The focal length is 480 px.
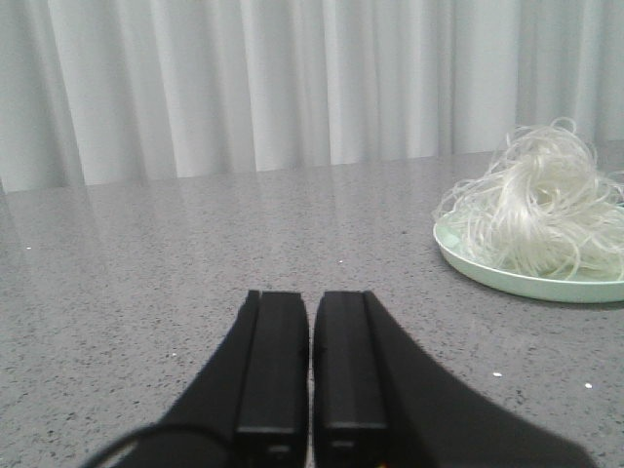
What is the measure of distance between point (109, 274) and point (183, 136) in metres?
0.393

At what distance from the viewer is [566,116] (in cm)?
79.6

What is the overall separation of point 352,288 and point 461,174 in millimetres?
362

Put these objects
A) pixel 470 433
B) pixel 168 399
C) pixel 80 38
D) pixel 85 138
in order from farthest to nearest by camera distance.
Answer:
1. pixel 85 138
2. pixel 80 38
3. pixel 168 399
4. pixel 470 433

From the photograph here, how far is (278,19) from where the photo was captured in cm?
74.1

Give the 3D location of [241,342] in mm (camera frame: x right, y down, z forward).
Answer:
(-14, 25, 92)

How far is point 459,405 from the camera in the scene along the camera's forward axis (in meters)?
0.071

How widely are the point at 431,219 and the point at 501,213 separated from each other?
15.6cm

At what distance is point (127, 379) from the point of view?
0.286 meters

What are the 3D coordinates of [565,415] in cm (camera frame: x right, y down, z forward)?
(12.0, 9.7, 22.9)

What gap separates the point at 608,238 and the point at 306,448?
1.080 ft

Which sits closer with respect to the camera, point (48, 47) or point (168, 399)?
point (168, 399)

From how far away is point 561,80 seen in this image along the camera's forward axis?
78.6cm

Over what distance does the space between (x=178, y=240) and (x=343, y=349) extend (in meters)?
0.445

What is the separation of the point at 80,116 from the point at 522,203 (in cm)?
69.6

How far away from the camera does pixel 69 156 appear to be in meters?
0.827

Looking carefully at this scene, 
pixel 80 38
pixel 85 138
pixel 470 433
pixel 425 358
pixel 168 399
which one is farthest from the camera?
pixel 85 138

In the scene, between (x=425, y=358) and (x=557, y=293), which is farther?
(x=557, y=293)

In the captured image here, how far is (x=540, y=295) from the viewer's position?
322 mm

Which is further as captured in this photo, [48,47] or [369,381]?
[48,47]

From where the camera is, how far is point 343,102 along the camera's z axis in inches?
30.22

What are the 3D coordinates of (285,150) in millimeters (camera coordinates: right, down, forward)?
(-47, -104, 806)

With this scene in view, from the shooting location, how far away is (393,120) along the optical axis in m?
0.798
